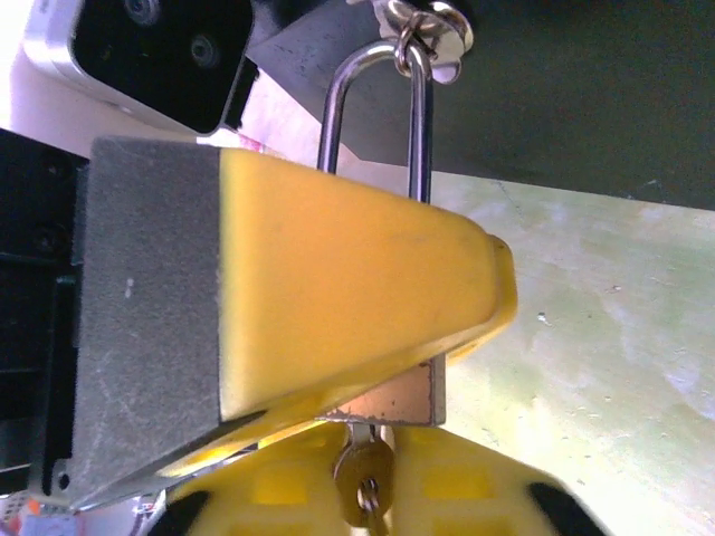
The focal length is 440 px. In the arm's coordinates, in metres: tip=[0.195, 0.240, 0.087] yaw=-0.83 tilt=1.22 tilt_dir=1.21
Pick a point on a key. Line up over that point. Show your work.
Key: at (365, 482)
Spot straight below the gripper: (368, 439)
Error right in the image ≈ 0.007 m
Error up in the image ≈ -0.009 m
Image right, in the arm's axes = (cos(yaw), sin(yaw)) = (cos(-0.83), sin(-0.83)) = (0.675, -0.738)
Image up, in the arm's axes = (-sin(yaw), cos(yaw)) = (0.738, 0.675)
Move = error right × image right + error up × image up = 0.007 × (0.675, -0.738) + (-0.009) × (0.738, 0.675) = (-0.002, -0.011) m
Target = tip + move = (0.195, 0.240) + (-0.002, -0.011) = (0.193, 0.229) m
Distance to move = √((-0.002)² + (-0.011)²) = 0.011 m
Lined up before the move (within 0.02 m)? 0.011 < 0.02, so yes
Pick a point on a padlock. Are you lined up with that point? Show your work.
Padlock: at (393, 400)
Spot straight below the gripper: (368, 439)
Error right in the image ≈ 0.026 m
Error up in the image ≈ 0.000 m
Image right, in the arm's axes = (cos(yaw), sin(yaw)) = (cos(-0.83), sin(-0.83)) = (0.675, -0.738)
Image up, in the arm's axes = (-sin(yaw), cos(yaw)) = (0.738, 0.675)
Move = error right × image right + error up × image up = 0.026 × (0.675, -0.738) + 0.000 × (0.738, 0.675) = (0.018, -0.019) m
Target = tip + move = (0.195, 0.240) + (0.018, -0.019) = (0.213, 0.221) m
Distance to move = √(0.018² + (-0.019)²) = 0.026 m
Lined up (within 0.02 m)? 0.026 ≥ 0.02, so no
